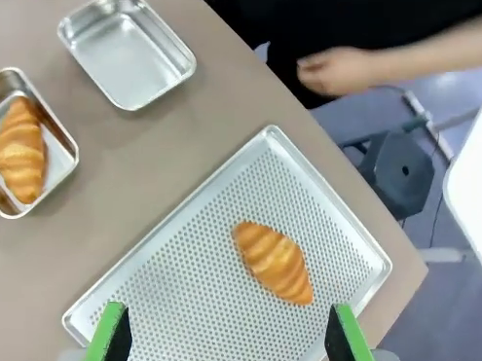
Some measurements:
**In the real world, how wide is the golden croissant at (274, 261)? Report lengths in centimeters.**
Roughly 7.0 cm

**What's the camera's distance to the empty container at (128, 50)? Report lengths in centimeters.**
Roughly 47.2 cm

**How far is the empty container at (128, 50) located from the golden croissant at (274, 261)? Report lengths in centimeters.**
Roughly 36.8 cm

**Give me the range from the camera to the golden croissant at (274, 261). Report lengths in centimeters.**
Roughly 44.3 cm

